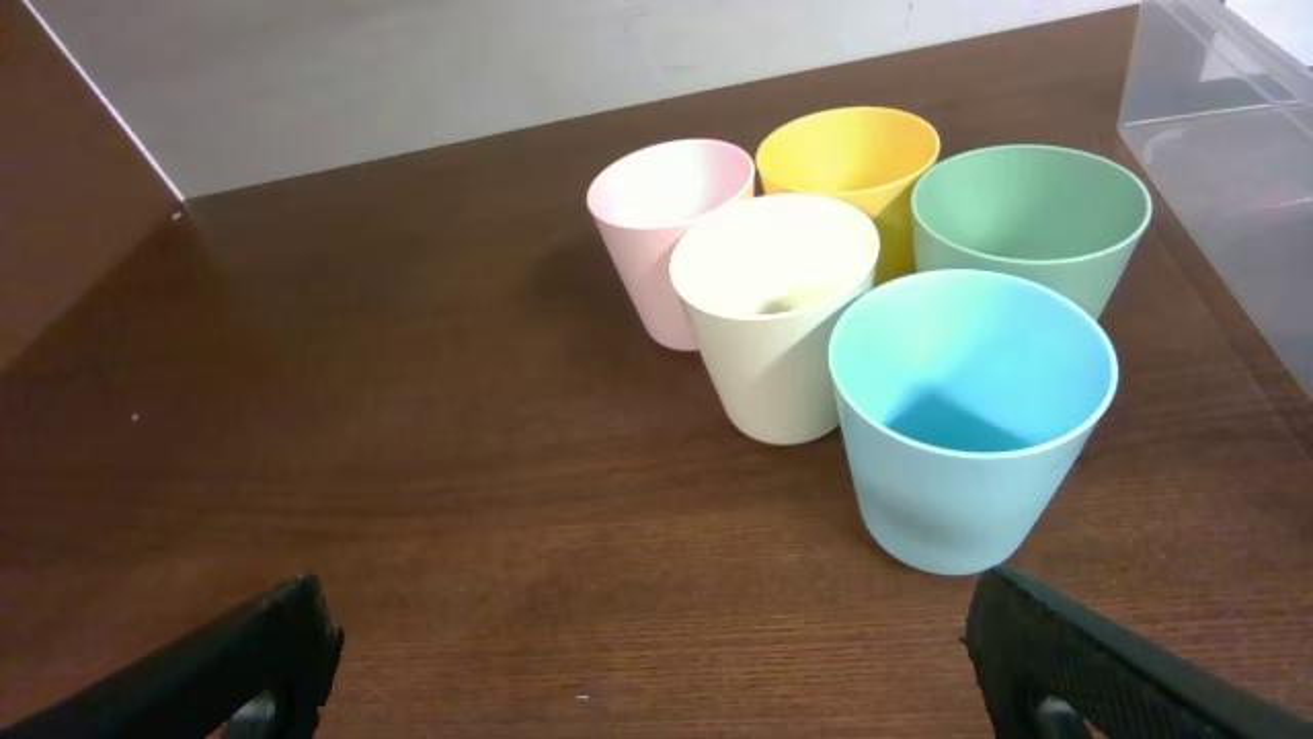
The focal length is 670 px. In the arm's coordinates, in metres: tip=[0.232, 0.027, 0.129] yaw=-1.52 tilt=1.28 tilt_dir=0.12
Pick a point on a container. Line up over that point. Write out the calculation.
Container: pixel (1215, 126)
Where the gripper would land: below the picture
Gap right in the picture: about 0.237 m
Gap up in the picture: about 0.246 m
Picture right, in the arm's axes = (cos(yaw), sin(yaw)) = (cos(-1.52), sin(-1.52)) = (0.051, -0.999)
Picture up, in the arm's axes = (-sin(yaw), cos(yaw)) = (0.999, 0.051)
Move = gap right * picture right + gap up * picture up = 0.237 * (0.051, -0.999) + 0.246 * (0.999, 0.051) = (0.258, -0.224) m
Target = tip + move = (0.232, 0.027) + (0.258, -0.224) = (0.490, -0.197) m
Length of the move = sqrt(0.258^2 + (-0.224)^2) = 0.342 m
Lined up already (within 0.02 m)? 0.342 >= 0.02, so no
